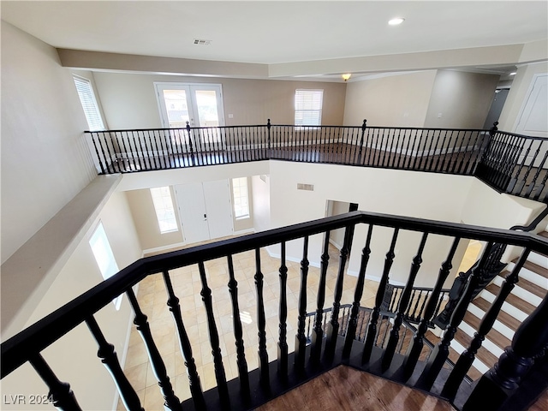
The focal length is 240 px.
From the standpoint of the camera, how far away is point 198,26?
2865mm

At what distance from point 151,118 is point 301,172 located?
13.1 ft

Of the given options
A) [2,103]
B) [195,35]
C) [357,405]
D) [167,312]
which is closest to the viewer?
[357,405]

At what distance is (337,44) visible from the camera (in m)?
3.62

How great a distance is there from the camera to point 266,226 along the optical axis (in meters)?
7.09

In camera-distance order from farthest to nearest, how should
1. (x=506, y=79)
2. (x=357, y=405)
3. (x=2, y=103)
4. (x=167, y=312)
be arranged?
(x=506, y=79), (x=167, y=312), (x=2, y=103), (x=357, y=405)

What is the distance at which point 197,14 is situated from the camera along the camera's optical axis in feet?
8.32

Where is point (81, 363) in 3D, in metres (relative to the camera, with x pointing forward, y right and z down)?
(2.63, -2.15, 1.77)

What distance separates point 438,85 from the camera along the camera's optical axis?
5410 mm

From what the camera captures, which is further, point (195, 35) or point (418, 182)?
point (418, 182)

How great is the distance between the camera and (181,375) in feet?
12.2

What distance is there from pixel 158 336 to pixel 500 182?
636 cm

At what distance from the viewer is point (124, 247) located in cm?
529

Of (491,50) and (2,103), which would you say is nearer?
(2,103)

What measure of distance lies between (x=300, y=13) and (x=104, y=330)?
4.73 metres

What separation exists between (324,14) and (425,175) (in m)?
3.54

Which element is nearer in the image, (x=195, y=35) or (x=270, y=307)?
(x=195, y=35)

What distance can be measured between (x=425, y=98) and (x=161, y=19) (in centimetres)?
561

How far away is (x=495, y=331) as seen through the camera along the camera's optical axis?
2918mm

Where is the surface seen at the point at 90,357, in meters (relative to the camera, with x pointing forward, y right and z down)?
(2.85, -2.22, 1.84)

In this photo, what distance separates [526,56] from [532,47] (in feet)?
0.40

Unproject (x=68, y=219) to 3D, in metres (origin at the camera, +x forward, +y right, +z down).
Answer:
(2.96, -2.60, 0.18)

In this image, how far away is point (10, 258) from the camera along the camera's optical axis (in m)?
2.21
